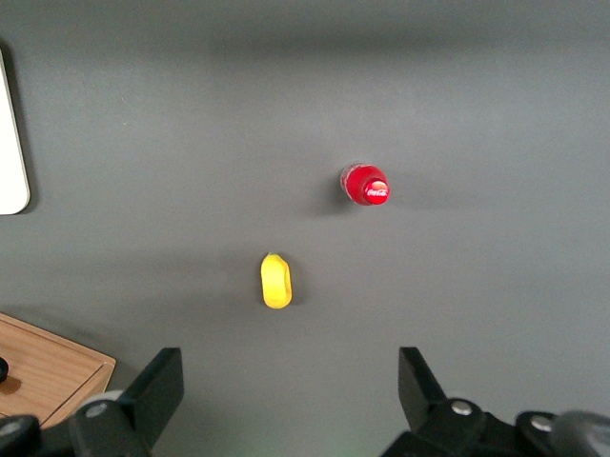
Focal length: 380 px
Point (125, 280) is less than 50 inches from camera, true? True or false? True
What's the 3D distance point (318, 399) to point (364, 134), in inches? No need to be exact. 18
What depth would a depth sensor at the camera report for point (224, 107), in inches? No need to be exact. 22
